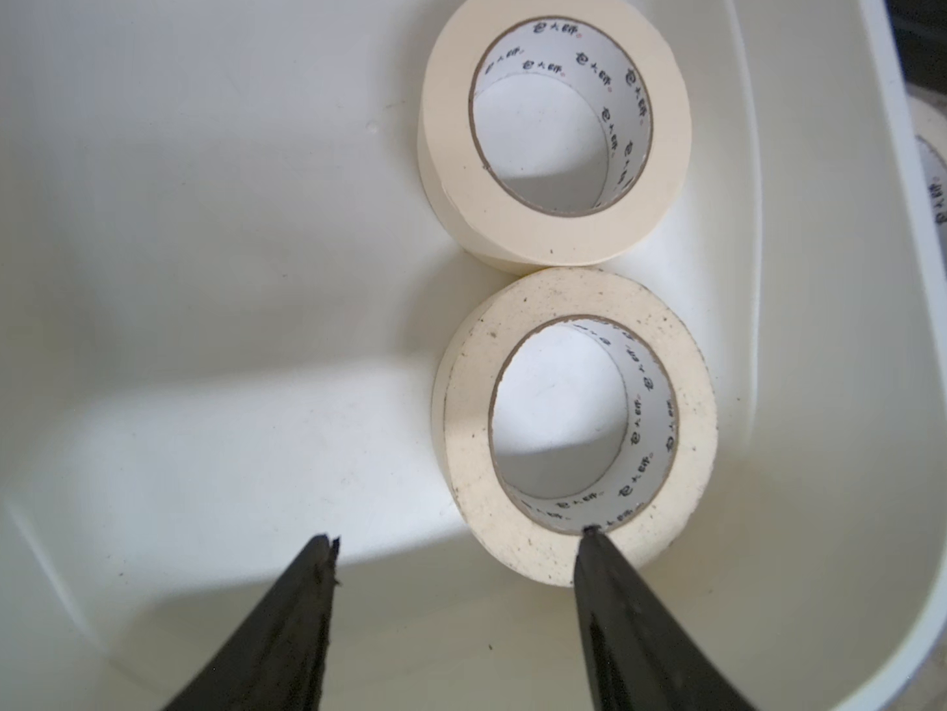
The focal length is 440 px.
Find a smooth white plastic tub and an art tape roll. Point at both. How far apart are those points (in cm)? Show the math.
Smooth white plastic tub: pixel (163, 286), depth ≈ 18.5 cm
Art tape roll: pixel (640, 501), depth ≈ 17.8 cm
Difference across the image ≈ 21.5 cm
Depth difference = 18.5 - 17.8 = 0.7 cm
Total distance = √(difference across the image² + depth difference²) = √(21.5² + 0.7²) = 21.5 cm
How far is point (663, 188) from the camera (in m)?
0.186
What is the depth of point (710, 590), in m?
0.173
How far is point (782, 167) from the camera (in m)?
0.177
